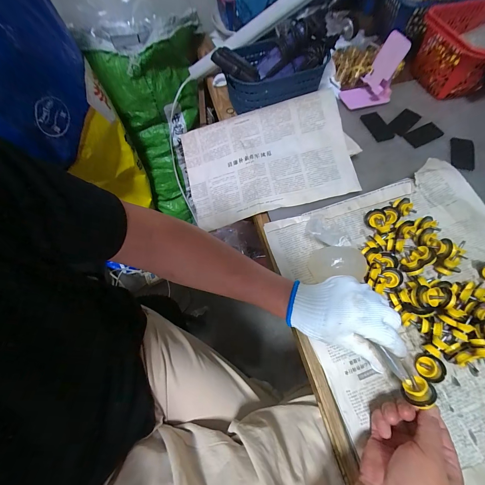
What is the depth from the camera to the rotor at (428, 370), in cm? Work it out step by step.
Edges: (415, 367), (446, 368)
True size across the view: about 4.2 cm
Apparent size = sqrt((446 - 415)^2 + (368 - 367)^2) = 31 px
Focal length: about 240 px
Distance from the camera = focal length * true size / apparent size = 240 * 4.2 / 31 = 32.5 cm
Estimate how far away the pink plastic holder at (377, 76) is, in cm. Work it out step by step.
Edges: (409, 40), (349, 109)
True size across the view: about 20.1 cm
Apparent size = sqrt((409 - 349)^2 + (109 - 40)^2) = 91 px
Distance from the camera = focal length * true size / apparent size = 240 * 20.1 / 91 = 53.0 cm
